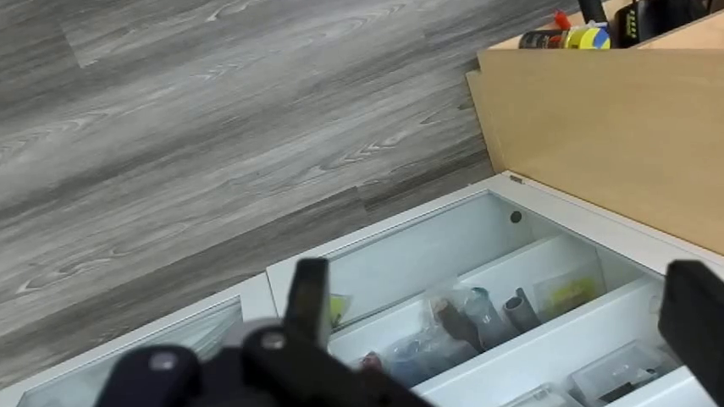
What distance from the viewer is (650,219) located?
38.95 inches

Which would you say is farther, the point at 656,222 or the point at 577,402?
the point at 656,222

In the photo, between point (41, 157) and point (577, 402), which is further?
point (41, 157)

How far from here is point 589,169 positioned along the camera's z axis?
1123 millimetres

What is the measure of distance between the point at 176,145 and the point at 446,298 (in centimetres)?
69.4

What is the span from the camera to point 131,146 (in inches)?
54.25

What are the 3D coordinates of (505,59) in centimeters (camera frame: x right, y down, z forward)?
(29.8, -29.8, 128.4)

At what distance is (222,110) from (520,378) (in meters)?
0.874

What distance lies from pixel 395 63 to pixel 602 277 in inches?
26.95

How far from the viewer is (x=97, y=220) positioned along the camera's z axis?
1.396m

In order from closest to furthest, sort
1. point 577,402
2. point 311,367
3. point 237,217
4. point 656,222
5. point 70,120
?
point 311,367, point 577,402, point 656,222, point 70,120, point 237,217

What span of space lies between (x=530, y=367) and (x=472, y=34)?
880 millimetres

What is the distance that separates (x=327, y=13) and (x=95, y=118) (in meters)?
0.551

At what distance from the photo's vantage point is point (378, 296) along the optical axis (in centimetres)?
140.4

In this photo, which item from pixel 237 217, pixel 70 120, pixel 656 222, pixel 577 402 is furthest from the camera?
pixel 237 217

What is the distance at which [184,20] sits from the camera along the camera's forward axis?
4.414 ft

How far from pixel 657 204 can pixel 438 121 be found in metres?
0.674

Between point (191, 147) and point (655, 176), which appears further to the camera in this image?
point (191, 147)

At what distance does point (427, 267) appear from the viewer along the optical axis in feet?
4.684

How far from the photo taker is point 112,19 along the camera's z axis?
51.73 inches

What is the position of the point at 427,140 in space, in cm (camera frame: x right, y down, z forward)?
(16.2, -15.7, 154.2)

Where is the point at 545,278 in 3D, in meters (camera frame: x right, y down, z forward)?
(0.354, 0.146, 1.182)

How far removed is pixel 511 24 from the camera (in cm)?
151.8
